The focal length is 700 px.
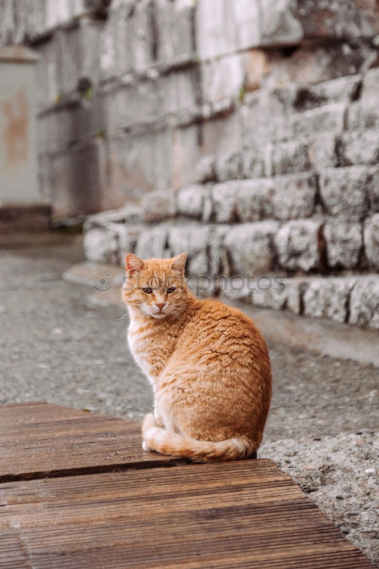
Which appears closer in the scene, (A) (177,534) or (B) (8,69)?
(A) (177,534)

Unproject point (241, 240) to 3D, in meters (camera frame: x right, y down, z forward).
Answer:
(0.38, -0.33, 5.23)

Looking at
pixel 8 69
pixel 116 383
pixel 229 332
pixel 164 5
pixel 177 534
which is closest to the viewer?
pixel 177 534

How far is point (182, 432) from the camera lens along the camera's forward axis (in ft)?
7.72

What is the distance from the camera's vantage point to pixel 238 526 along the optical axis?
1.81 meters

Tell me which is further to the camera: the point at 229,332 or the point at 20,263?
the point at 20,263

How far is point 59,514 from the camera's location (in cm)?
185

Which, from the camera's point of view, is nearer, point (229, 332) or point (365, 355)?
point (229, 332)

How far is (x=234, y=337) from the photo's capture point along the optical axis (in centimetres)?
243

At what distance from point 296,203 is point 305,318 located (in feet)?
2.84

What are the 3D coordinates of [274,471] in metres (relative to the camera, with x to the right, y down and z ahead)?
(0.25, 0.56, 2.11)

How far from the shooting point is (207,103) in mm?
7191

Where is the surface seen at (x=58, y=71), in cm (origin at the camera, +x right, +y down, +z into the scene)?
(-193, -312, 1034)

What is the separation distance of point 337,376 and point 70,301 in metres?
2.94

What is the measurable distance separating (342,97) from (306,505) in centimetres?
404

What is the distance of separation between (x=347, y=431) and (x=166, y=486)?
1.32 m

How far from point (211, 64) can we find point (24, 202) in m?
4.13

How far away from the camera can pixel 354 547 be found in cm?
172

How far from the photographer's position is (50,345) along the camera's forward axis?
4852 mm

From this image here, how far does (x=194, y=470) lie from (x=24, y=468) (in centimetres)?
52

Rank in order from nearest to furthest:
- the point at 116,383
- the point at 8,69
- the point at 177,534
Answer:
the point at 177,534 → the point at 116,383 → the point at 8,69

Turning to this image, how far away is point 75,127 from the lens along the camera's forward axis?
10.1 m

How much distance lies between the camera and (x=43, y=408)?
2848 millimetres
